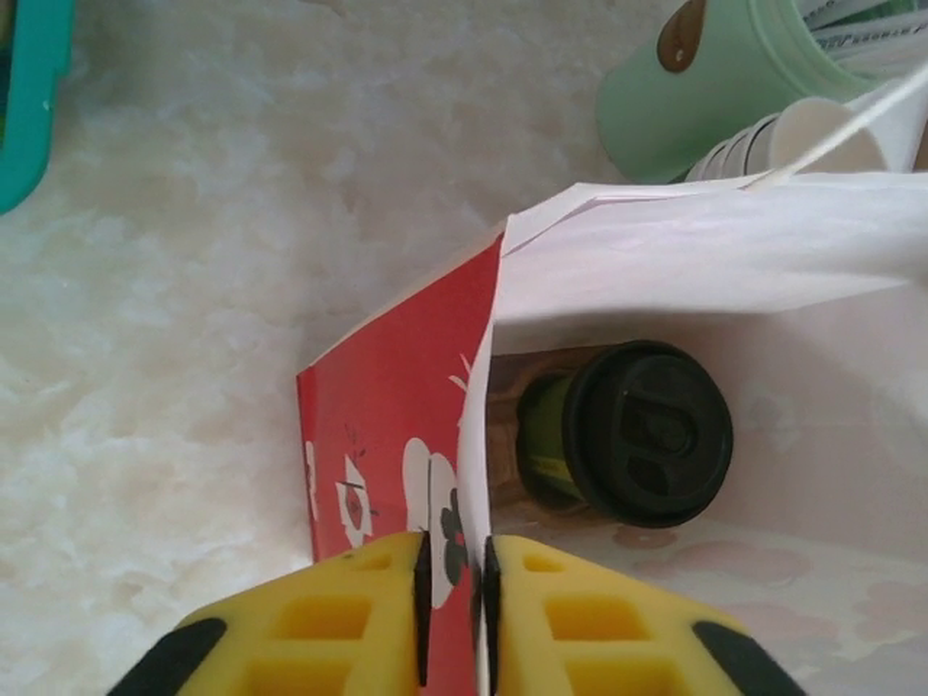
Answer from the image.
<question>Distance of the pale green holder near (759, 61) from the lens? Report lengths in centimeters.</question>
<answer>Roughly 31 centimeters.</answer>
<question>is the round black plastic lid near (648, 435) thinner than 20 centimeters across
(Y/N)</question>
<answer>Y</answer>
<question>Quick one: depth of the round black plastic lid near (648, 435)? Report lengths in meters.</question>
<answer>The round black plastic lid near (648, 435) sits about 0.26 meters away.</answer>
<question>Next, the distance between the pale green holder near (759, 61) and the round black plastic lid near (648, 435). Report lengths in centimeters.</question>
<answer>Roughly 21 centimeters in a straight line.</answer>
